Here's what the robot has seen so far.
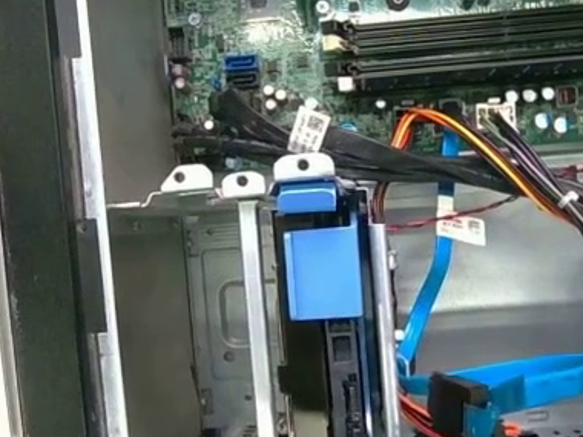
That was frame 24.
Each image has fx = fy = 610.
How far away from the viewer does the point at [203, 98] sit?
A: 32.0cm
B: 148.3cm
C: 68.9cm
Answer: A
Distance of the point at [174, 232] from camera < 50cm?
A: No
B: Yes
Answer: B
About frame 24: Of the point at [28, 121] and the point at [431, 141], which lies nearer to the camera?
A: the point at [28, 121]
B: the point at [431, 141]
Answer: A
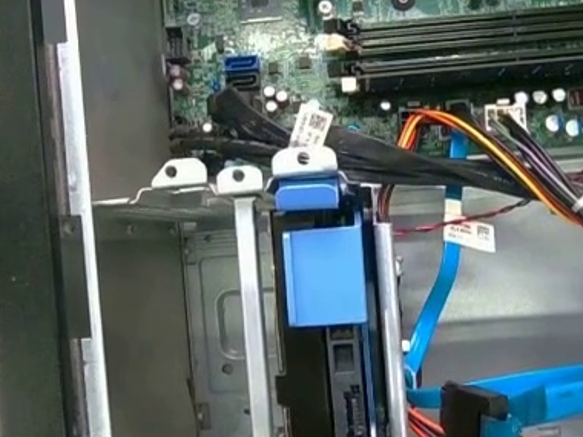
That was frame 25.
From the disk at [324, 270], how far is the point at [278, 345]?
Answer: 2.5cm
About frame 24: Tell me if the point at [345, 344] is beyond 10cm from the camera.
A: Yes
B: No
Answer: A
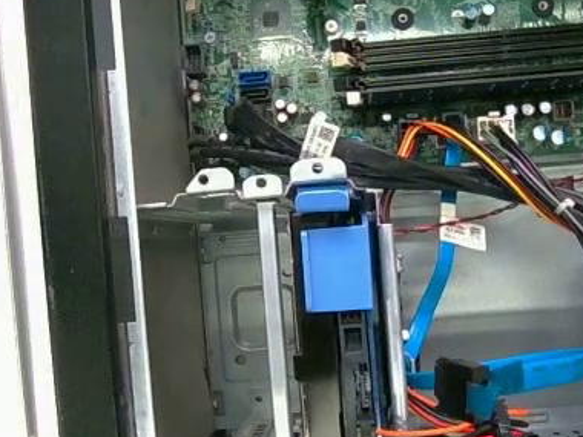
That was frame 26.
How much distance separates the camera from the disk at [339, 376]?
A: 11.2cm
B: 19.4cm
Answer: B
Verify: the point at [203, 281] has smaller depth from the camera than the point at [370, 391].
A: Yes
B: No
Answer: B
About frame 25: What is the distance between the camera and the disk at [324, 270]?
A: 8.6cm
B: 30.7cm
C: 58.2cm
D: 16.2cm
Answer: D
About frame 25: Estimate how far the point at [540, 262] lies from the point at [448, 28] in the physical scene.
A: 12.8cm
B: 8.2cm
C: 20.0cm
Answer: A
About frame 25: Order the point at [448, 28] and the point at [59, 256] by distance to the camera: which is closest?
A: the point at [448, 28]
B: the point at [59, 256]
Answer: B
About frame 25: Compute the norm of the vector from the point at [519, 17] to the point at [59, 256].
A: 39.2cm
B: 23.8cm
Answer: B
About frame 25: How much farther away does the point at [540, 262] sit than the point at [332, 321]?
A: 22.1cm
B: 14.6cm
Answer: B
